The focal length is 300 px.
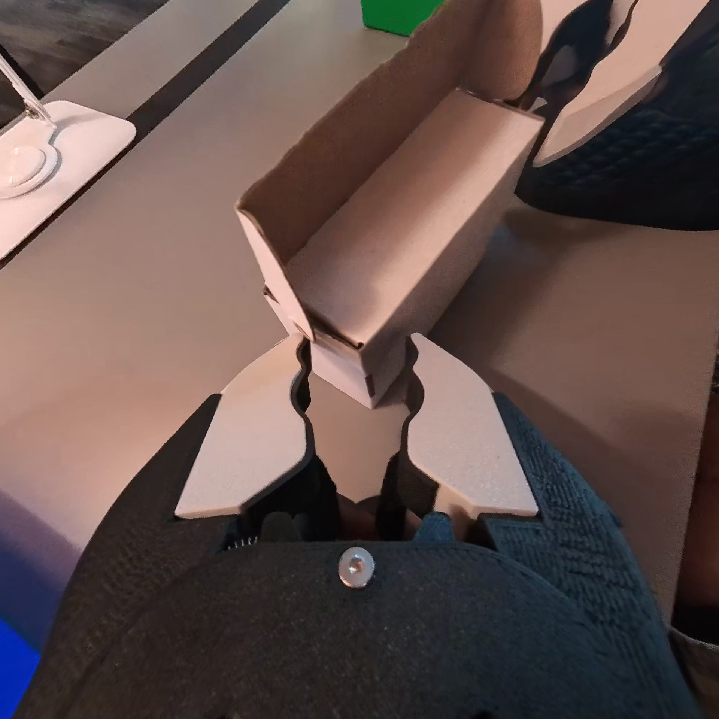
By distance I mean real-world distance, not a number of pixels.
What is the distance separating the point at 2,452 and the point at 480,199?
1.160 ft

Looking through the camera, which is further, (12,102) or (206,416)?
(12,102)

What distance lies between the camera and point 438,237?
127 mm

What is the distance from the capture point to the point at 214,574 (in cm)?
4.9

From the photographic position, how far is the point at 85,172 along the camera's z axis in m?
0.323

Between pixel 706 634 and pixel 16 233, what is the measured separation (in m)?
0.622

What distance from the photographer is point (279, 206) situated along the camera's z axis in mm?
97

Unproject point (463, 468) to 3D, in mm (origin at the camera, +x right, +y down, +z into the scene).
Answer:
(24, 25, 69)

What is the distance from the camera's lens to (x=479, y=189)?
133mm

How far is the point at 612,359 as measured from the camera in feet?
0.683

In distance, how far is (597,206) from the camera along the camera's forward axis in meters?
0.243

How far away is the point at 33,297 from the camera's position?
0.890ft

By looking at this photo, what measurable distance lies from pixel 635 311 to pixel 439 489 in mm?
248

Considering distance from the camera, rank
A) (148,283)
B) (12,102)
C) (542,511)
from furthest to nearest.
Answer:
(12,102), (148,283), (542,511)

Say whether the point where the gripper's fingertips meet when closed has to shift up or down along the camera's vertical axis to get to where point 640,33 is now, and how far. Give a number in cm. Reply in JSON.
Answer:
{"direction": "up", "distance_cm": 14.1}

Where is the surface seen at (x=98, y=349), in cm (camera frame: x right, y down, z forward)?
(-21.3, -0.8, 24.6)

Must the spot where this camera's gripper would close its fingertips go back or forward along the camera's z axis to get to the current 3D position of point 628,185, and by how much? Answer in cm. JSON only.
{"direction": "forward", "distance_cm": 9.3}

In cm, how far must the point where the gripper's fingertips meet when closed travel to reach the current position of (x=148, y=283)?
23.0

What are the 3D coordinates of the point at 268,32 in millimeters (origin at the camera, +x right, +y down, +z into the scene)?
(-121, -437, 403)

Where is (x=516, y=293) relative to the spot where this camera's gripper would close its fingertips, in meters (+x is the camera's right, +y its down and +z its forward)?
(0.122, -0.041, 0.090)

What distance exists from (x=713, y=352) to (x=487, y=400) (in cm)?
23.3

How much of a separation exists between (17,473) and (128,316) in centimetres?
13.3

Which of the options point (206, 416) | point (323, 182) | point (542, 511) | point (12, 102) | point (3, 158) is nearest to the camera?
point (542, 511)

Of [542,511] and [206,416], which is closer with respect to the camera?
[542,511]

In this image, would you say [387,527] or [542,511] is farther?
[387,527]

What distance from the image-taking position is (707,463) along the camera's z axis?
0.681 feet

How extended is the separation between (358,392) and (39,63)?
319.7 cm
